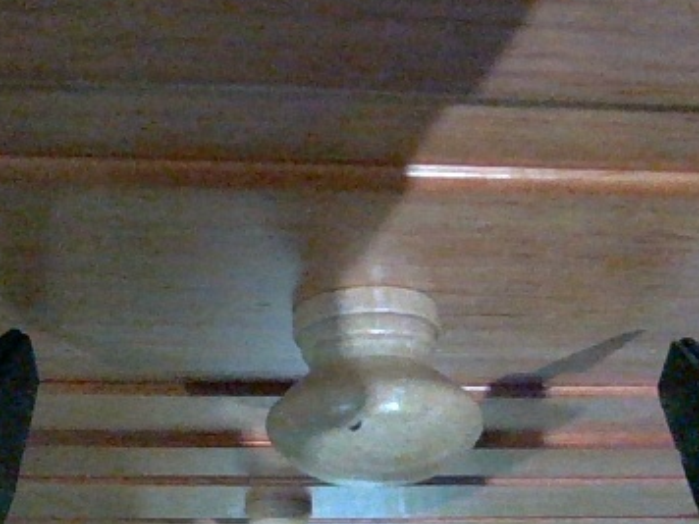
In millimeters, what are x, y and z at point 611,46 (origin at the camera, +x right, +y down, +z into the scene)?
(19, -16, 59)

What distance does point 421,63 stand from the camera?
5.9 centimetres

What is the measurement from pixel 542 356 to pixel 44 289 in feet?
0.229

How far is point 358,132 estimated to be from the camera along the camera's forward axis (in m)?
0.064

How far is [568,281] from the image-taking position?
93 millimetres

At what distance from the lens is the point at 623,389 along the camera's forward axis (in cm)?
13.5

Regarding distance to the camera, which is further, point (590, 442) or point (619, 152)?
point (590, 442)

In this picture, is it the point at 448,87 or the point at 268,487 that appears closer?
the point at 448,87

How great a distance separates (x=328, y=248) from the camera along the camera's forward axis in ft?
0.265

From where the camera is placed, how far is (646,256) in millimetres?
88

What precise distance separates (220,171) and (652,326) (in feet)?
0.222

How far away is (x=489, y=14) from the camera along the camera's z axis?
2.18 inches

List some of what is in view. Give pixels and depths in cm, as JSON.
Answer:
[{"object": "round wooden knob", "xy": [374, 403], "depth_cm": 8.2}]

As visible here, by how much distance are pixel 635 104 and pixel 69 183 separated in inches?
1.88

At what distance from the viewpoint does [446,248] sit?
0.082 metres

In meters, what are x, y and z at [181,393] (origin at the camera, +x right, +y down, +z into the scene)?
(-0.027, 0.021, 0.125)

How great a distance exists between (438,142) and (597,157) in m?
0.015
